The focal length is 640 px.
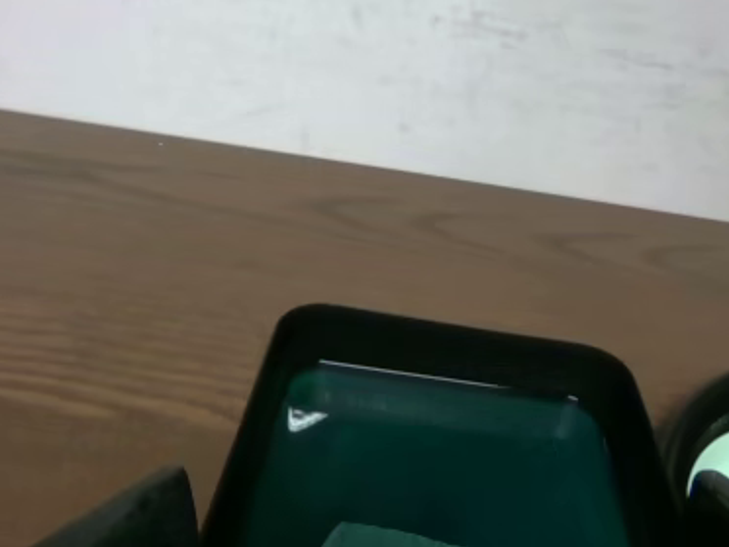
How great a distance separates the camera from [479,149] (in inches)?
23.46

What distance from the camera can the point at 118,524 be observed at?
77mm

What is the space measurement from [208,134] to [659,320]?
0.42 metres

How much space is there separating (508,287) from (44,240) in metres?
0.32

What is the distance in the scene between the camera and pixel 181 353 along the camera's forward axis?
0.36 meters

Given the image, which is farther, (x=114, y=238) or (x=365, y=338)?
(x=114, y=238)

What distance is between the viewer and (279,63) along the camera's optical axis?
56.7 cm

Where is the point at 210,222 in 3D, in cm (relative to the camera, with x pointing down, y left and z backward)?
(-3.8, 11.2, -48.7)

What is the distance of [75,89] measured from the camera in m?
0.59

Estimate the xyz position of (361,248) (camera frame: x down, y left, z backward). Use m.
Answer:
(-0.019, 0.001, -0.483)

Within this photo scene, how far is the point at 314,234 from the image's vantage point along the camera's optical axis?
49.1cm

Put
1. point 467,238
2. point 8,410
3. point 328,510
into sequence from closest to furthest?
point 328,510, point 8,410, point 467,238

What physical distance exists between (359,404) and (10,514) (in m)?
0.15

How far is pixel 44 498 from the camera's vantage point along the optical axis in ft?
0.91

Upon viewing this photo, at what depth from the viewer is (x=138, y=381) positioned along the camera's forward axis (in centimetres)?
34.1

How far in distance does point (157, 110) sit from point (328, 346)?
0.35 meters

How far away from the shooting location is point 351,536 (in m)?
0.24

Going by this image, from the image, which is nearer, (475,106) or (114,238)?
(114,238)

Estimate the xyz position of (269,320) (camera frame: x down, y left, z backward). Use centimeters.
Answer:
(2.9, 5.6, -39.6)

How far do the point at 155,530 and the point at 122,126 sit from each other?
0.58 m

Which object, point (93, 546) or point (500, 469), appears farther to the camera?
point (500, 469)

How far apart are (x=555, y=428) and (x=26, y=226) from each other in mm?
368

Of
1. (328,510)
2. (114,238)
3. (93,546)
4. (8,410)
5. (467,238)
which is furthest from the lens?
(467,238)
